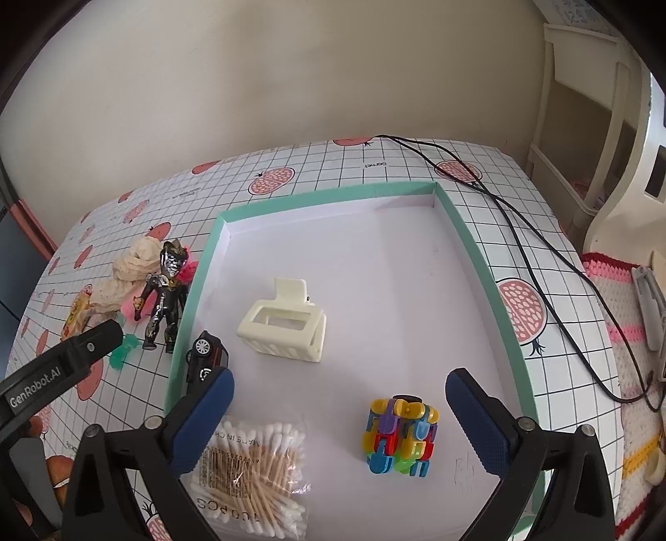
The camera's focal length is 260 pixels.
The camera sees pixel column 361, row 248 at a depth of 22.7 centimeters.
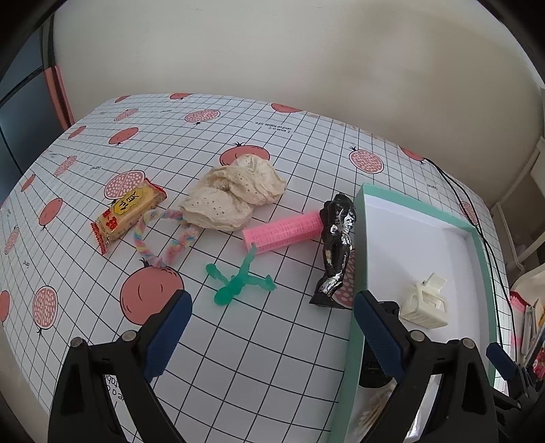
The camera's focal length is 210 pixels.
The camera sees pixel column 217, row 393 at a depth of 13.1 centimeters.
